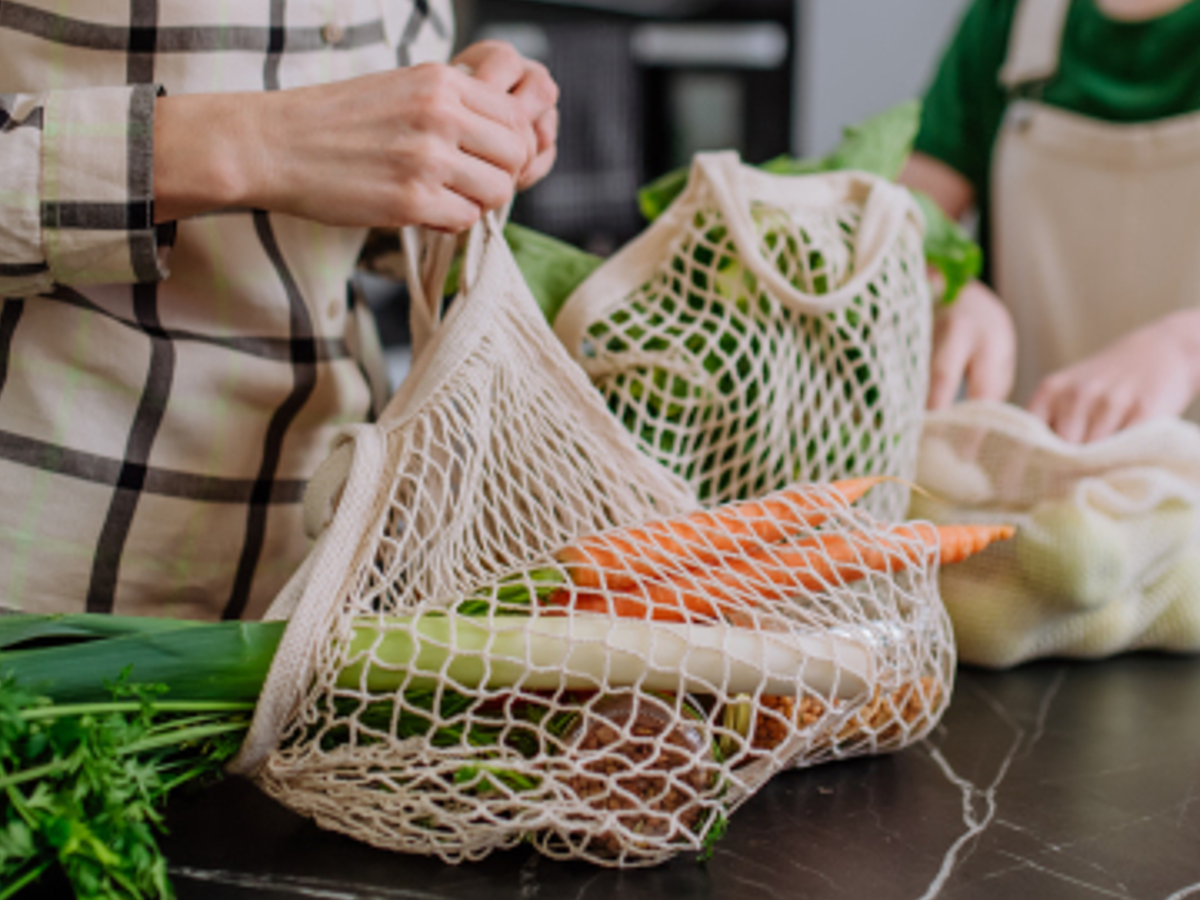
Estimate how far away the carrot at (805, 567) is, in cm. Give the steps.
Edges: (617, 615), (1010, 526)
Real size ≈ 16.7 cm
Size in the image = √((1010 - 617)² + (615 - 526)²) = 403 px
Focal length ≈ 1630 px
Distance from the camera = focal length × real size / size in the image = 1630 × 16.7 / 403 = 67.5 cm
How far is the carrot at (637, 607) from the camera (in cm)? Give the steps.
Edges: (574, 602), (718, 612)
Real size ≈ 5.7 cm
Size in the image = √((718 - 574)² + (612 - 602)²) = 144 px
Distance from the camera = focal length × real size / size in the image = 1630 × 5.7 / 144 = 64.5 cm
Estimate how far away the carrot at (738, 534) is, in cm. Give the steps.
Edges: (560, 562), (882, 481)
Real size ≈ 13.9 cm
Size in the image = √((882 - 560)² + (562 - 481)²) = 332 px
Distance from the camera = focal length × real size / size in the image = 1630 × 13.9 / 332 = 68.2 cm
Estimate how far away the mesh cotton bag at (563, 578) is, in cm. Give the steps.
Edges: (336, 456), (934, 724)
Real size ≈ 25.5 cm
Size in the image = √((934 - 336)² + (724 - 456)²) = 655 px
Distance from the camera = focal length × real size / size in the image = 1630 × 25.5 / 655 = 63.5 cm
